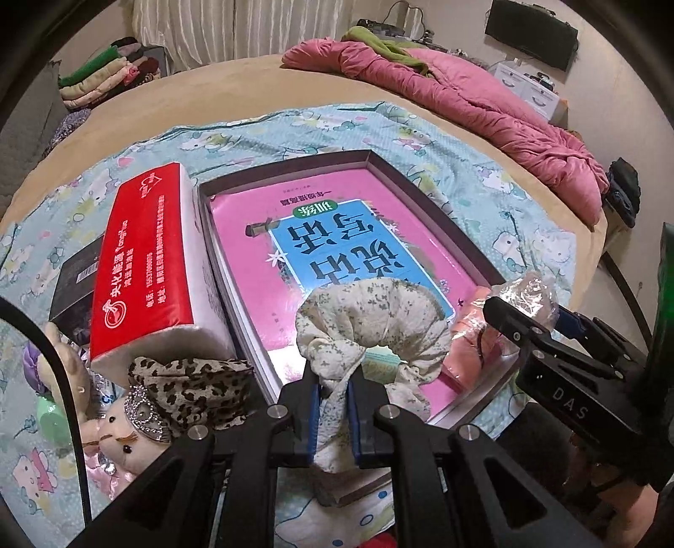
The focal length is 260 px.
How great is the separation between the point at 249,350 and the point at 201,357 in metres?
0.037

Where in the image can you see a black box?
(76, 286)

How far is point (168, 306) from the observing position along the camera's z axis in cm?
10.4

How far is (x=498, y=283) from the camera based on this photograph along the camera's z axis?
8.49 inches

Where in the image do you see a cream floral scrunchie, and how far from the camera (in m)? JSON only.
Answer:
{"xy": [371, 320], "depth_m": 0.115}

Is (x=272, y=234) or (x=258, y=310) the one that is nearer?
(x=258, y=310)

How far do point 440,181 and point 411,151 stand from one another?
0.099m

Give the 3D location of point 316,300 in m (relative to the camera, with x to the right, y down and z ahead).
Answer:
(-0.008, 0.002, 0.113)

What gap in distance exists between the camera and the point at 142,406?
0.283 feet

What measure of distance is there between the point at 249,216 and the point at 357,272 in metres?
0.124

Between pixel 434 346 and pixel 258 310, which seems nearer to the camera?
pixel 434 346

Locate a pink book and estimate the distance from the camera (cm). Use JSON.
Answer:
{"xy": [312, 253], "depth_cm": 23.2}

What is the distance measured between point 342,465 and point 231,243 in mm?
205

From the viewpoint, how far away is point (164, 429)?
90 mm

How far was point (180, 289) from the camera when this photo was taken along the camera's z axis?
0.367 ft

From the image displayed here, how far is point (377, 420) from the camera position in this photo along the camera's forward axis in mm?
74

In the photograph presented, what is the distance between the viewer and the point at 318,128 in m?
0.397

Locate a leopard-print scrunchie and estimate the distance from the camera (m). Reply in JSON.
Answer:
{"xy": [190, 383], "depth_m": 0.108}

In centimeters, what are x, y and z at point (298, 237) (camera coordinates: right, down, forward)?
(-3.5, -5.4, 24.0)

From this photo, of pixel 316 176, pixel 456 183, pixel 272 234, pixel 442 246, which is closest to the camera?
pixel 272 234

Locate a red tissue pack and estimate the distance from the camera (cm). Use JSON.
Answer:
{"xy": [143, 261], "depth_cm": 11.6}

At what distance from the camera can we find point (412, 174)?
1.066 feet

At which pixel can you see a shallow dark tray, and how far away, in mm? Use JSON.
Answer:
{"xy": [426, 198], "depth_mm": 262}
